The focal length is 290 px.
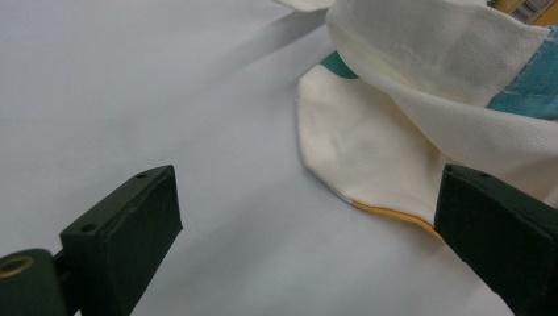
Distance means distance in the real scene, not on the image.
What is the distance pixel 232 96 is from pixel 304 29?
0.260 ft

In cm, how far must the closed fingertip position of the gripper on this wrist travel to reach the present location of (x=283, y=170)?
4.7

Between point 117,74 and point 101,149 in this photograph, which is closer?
point 101,149

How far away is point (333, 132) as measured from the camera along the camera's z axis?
0.524ft

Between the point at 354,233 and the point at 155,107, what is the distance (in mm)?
131

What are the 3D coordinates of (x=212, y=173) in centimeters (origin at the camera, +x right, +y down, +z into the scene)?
(-3.5, 0.8, 15.3)

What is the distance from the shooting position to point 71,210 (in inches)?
5.34

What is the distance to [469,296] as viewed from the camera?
143mm

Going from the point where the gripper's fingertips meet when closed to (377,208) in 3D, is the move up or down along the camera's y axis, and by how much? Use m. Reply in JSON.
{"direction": "down", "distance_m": 0.020}

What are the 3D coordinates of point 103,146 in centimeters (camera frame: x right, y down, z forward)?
(-9.3, -0.6, 15.0)

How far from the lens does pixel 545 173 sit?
0.106m

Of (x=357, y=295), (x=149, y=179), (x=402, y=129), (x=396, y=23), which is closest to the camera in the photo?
(x=149, y=179)

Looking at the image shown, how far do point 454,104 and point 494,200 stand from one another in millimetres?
57

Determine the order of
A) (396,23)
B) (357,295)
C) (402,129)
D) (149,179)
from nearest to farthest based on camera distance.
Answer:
(149,179), (396,23), (357,295), (402,129)

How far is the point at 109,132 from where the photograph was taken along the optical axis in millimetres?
154

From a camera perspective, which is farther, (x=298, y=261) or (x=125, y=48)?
(x=125, y=48)

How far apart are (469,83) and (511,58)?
15 millimetres

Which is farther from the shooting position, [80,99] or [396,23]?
[80,99]

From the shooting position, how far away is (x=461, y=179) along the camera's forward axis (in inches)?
3.17

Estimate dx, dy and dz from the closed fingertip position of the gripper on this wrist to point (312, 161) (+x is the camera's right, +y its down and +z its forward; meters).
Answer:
(0.008, -0.005, 0.042)

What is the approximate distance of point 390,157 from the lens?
6.11 inches

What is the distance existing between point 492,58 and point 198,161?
0.443 feet

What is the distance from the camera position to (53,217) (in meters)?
0.133

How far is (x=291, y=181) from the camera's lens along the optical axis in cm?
15.7

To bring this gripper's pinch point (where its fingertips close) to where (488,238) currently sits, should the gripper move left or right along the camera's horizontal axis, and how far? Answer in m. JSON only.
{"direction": "right", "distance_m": 0.043}

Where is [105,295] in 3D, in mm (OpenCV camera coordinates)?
(-37, 30, 61)

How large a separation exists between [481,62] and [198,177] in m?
0.132
